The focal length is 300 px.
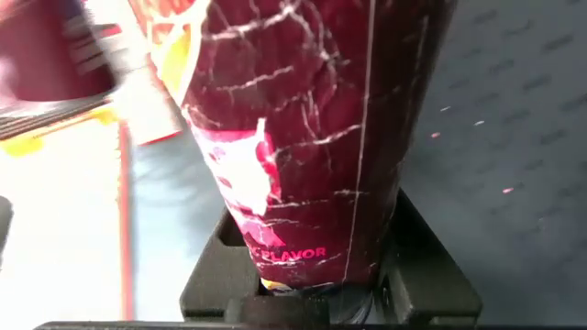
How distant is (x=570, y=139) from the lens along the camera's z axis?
0.571ft

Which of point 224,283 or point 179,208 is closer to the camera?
point 224,283

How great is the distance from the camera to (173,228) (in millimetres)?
289

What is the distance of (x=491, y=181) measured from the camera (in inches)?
9.07

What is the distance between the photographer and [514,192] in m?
0.21

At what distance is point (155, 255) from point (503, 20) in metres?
0.32

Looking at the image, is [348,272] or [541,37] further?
[541,37]

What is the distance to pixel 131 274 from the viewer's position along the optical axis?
0.26 m

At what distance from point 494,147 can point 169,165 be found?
0.33 metres

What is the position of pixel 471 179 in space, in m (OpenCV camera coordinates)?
(0.151, 0.012, 0.247)

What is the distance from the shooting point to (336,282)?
7.9 centimetres

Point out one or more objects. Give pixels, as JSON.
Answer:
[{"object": "upright chip can", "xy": [312, 137]}]

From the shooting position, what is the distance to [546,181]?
0.19 metres

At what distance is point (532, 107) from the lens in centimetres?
18.7

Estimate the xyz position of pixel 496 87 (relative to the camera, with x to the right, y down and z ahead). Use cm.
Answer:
(14.5, -5.4, 20.7)

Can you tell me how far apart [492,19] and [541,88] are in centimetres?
5.7

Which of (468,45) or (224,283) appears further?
(468,45)

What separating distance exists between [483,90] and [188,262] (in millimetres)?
274
